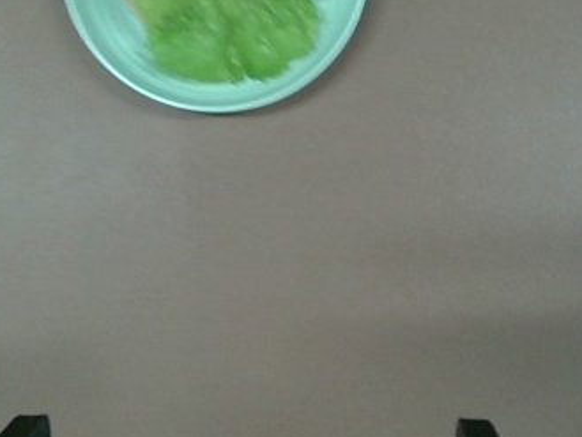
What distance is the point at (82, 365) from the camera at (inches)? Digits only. 18
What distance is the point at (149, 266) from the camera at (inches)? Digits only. 18
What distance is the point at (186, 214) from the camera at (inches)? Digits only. 18
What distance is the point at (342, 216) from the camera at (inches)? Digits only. 18
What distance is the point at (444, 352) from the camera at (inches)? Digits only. 18
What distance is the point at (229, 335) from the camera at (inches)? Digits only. 18
